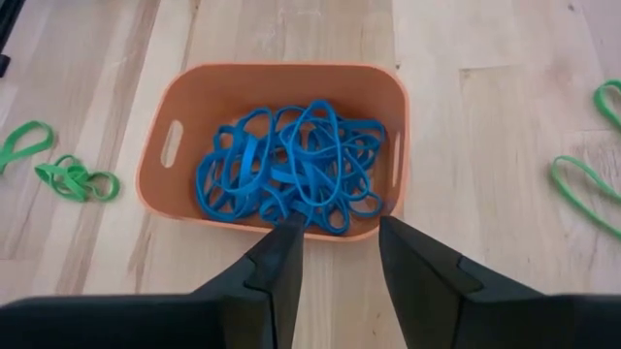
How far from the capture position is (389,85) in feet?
0.60

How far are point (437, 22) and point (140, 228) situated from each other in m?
0.29

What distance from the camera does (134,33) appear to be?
316mm

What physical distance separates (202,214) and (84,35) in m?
0.26

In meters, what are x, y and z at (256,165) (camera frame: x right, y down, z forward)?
(-0.037, -0.007, 0.210)

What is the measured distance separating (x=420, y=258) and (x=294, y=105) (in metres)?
0.17

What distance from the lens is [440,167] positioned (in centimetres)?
21.7

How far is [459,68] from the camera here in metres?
0.24

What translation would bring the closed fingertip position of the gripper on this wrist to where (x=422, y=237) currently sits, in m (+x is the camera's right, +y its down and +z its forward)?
(0.020, -0.001, -0.022)

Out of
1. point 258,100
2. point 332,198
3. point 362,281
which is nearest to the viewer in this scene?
point 332,198

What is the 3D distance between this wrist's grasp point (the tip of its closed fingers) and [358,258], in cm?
10.5

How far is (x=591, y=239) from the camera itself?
187 millimetres

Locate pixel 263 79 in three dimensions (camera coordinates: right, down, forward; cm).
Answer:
(-3.2, -6.4, 21.0)

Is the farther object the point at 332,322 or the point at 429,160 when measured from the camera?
the point at 429,160

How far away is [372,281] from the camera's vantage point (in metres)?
0.20

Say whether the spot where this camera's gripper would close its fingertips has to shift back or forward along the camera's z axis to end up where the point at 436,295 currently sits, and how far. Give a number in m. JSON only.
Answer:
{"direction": "back", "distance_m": 0.041}

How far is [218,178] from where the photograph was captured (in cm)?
22.8

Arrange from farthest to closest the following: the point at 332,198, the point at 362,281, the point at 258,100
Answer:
the point at 258,100, the point at 362,281, the point at 332,198

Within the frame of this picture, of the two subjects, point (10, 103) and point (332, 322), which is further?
point (10, 103)

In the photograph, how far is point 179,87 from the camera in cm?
20.9

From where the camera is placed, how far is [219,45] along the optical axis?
29.1cm

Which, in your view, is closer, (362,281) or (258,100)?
(362,281)

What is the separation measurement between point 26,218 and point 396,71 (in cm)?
32.9

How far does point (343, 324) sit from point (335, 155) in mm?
105

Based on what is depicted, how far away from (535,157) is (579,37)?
0.349 ft

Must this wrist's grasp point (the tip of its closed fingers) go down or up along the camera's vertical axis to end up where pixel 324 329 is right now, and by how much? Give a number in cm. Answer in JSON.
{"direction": "down", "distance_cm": 7.7}

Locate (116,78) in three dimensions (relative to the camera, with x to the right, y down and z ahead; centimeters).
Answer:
(-18.7, -9.4, 29.9)
